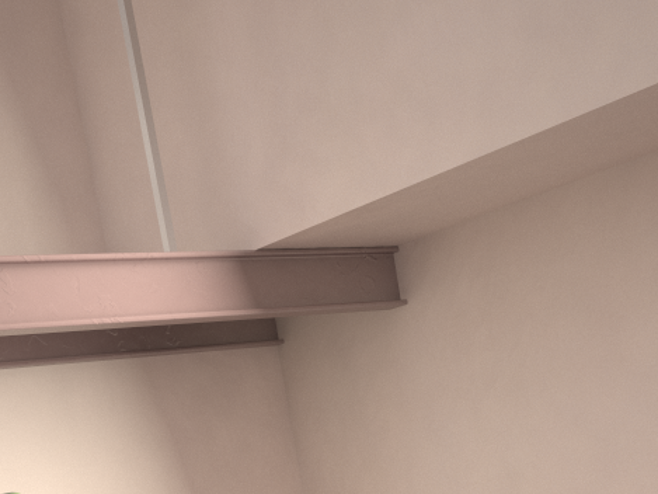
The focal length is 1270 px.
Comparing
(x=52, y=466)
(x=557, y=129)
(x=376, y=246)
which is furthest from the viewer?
(x=376, y=246)

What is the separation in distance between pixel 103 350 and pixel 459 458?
4.46 feet

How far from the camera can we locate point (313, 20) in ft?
13.8

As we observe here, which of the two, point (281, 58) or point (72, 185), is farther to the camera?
point (72, 185)

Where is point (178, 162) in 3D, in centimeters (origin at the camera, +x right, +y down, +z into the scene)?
(-52, -28, 469)

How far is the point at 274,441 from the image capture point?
17.1 ft

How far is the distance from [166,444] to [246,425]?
1.34 ft

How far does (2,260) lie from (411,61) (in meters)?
1.27

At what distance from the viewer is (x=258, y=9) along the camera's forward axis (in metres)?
4.38

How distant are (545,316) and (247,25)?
131 cm

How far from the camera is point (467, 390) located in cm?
464

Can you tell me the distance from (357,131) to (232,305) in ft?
2.23

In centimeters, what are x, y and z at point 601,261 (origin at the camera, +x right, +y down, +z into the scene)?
(86, 5, 426)

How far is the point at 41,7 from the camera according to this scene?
5118 millimetres

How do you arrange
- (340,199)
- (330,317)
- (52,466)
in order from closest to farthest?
(340,199) < (52,466) < (330,317)

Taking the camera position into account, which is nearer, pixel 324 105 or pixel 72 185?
pixel 324 105

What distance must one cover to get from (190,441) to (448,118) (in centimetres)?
175

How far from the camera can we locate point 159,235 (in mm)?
4790

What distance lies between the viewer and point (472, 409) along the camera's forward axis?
462 centimetres

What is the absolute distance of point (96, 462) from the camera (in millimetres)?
4623

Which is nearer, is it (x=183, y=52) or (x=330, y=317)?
(x=183, y=52)

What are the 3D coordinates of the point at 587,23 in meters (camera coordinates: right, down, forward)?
(0.63, -0.51, 3.51)

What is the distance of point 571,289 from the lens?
4.34 meters
